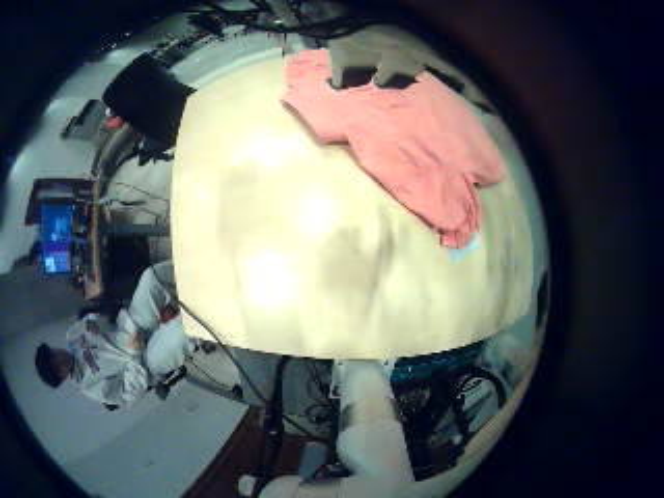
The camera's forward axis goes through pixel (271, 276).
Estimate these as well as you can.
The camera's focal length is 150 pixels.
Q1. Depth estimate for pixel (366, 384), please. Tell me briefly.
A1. Estimated at 18.7cm.

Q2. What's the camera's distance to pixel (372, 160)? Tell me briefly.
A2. Approximately 17.1cm.

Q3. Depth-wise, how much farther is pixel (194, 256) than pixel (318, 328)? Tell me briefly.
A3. 6.7cm.

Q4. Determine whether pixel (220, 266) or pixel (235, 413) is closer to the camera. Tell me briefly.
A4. I'd say pixel (220, 266).

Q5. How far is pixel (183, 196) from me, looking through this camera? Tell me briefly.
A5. Pixel (183, 196) sits about 30.9cm away.

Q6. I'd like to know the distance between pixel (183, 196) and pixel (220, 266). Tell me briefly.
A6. That's roughly 20.0cm.

